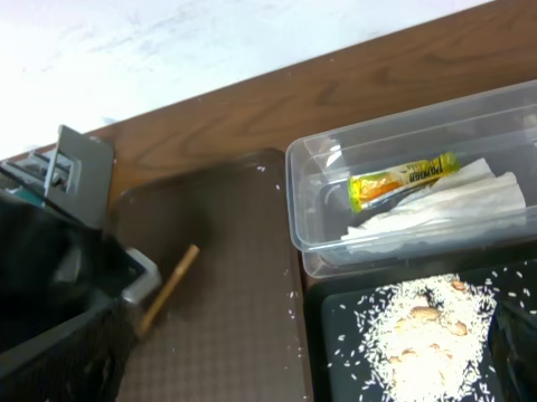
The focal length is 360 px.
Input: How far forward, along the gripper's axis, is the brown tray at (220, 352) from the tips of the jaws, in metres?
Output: 0.245 m
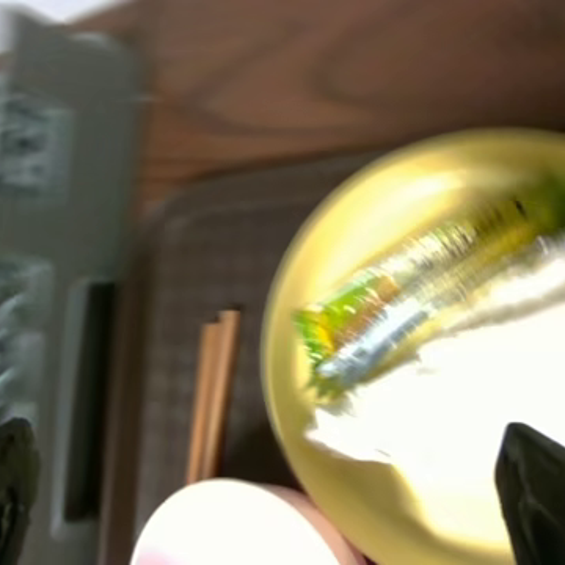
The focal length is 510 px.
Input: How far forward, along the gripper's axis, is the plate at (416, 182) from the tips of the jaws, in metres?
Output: 0.156 m
